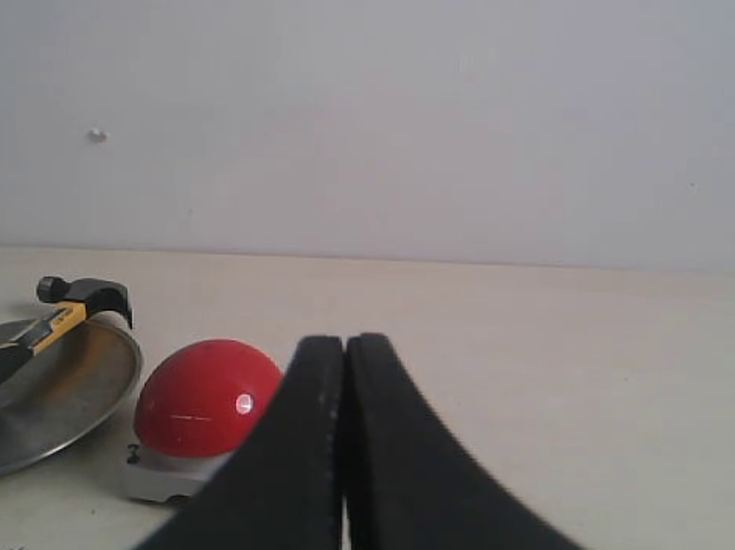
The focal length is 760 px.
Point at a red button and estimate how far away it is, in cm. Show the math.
Pixel: (202, 401)
Endpoints: (175, 455), (233, 340)
Span in the image = √((233 - 175)² + (455 - 340)²) = 129 px
True span ≈ 7.3 cm
Distance = focal length × true span / span in the image = 760 × 7.3 / 129 = 43.0 cm
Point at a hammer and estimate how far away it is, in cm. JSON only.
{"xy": [78, 300], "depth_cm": 61.7}
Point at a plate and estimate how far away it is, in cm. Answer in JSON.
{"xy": [64, 393], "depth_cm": 54.4}
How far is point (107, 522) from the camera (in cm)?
42.1
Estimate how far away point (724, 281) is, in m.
0.64
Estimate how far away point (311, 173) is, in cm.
71.8
